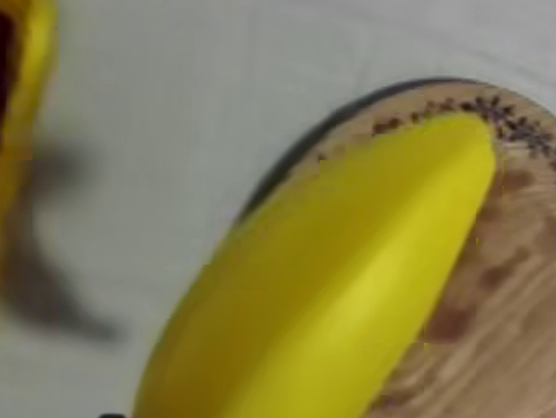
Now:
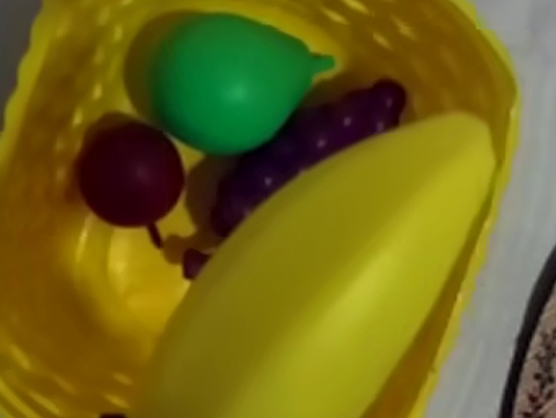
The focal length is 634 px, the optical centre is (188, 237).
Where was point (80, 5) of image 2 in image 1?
out of view
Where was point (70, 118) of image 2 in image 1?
out of view
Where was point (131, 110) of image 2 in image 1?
out of view
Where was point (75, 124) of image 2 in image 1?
out of view
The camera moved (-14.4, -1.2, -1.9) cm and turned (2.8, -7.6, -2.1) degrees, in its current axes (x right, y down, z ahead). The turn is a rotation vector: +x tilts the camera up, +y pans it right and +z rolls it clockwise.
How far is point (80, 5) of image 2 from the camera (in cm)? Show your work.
In image 1: out of view, so can't triangulate
Depth ≈ 24.6 cm
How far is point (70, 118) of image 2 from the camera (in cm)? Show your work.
In image 1: out of view, so can't triangulate
Depth ≈ 28.9 cm
